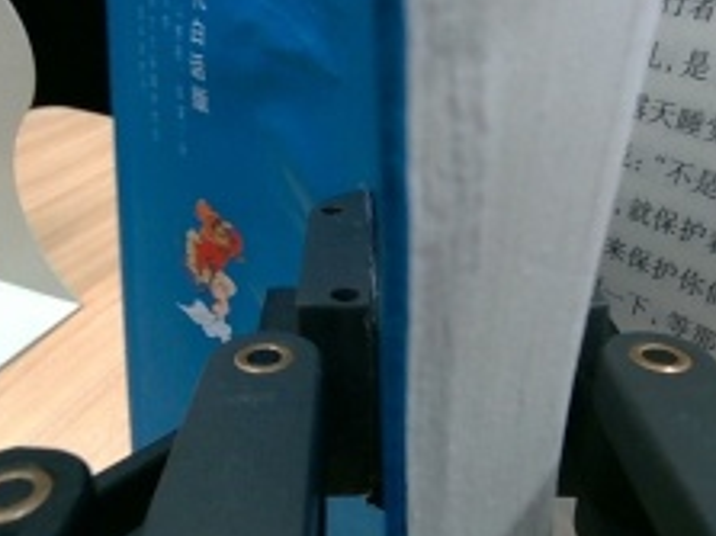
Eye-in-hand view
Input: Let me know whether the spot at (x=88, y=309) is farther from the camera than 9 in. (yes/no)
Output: Yes.
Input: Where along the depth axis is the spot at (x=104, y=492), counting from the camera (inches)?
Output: Approximately 2.7 in.
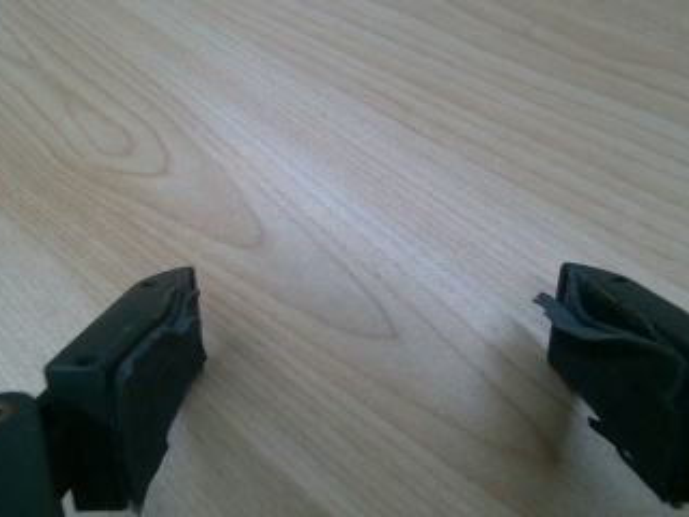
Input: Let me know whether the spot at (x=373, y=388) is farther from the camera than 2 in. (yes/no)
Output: Yes.
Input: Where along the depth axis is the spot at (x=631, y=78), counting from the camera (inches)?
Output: Approximately 5.9 in.
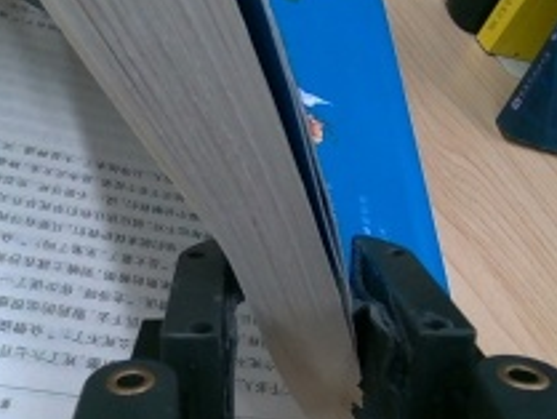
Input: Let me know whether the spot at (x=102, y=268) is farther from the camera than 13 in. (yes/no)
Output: No.
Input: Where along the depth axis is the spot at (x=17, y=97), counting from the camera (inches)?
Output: Approximately 6.9 in.
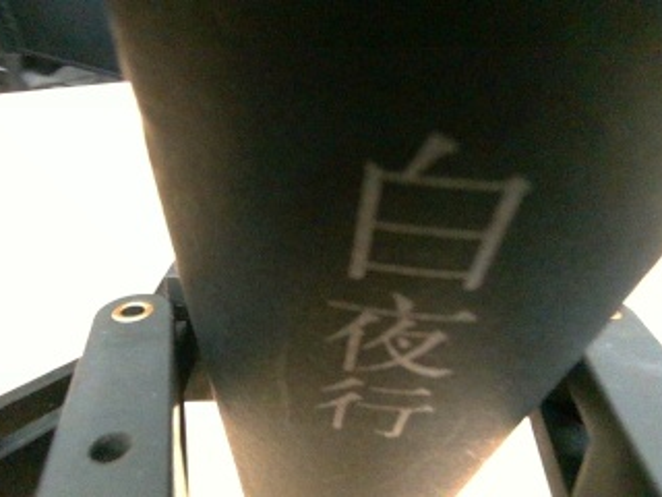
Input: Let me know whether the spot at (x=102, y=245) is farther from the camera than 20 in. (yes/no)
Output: No.
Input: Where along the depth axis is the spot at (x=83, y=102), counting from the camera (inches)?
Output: Approximately 11.6 in.
